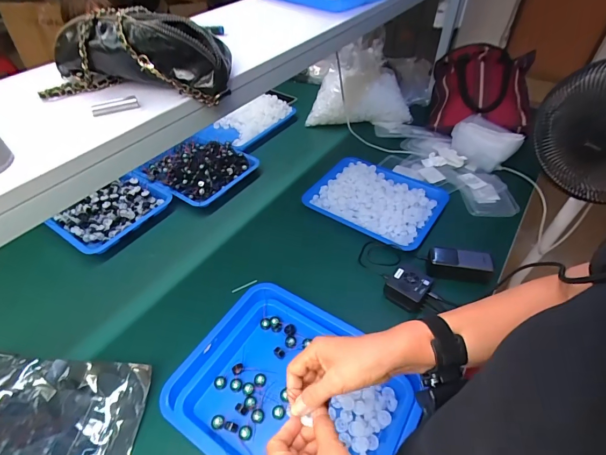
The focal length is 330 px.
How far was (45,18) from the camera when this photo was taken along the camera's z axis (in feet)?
6.269

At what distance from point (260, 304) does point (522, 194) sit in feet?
2.713

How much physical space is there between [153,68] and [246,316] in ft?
1.504

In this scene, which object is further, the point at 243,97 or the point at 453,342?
the point at 243,97

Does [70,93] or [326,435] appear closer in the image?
[326,435]

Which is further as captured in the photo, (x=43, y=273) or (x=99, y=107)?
(x=43, y=273)

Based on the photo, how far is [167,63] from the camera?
1.372 feet

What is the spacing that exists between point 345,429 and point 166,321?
43.9 cm

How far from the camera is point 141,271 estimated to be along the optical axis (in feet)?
2.706

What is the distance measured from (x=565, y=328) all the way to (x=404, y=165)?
2.590 feet

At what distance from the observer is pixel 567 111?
707mm

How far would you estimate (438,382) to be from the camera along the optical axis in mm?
358

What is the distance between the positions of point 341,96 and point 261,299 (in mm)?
673

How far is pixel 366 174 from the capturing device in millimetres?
939

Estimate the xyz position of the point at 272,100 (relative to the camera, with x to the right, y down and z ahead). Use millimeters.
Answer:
(-101, -424, 1109)

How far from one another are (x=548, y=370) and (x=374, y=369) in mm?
147

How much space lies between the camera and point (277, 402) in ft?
1.846

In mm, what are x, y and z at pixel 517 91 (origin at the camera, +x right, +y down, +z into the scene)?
(690, -437, 1072)

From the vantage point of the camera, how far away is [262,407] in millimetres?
556

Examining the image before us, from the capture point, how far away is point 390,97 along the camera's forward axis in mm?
1079

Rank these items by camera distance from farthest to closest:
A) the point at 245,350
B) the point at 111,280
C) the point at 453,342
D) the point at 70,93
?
the point at 111,280 → the point at 245,350 → the point at 70,93 → the point at 453,342

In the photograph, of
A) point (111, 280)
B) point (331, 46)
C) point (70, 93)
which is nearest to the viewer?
point (70, 93)

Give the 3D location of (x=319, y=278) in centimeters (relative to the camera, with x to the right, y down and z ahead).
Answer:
(3.9, 11.9, 77.2)
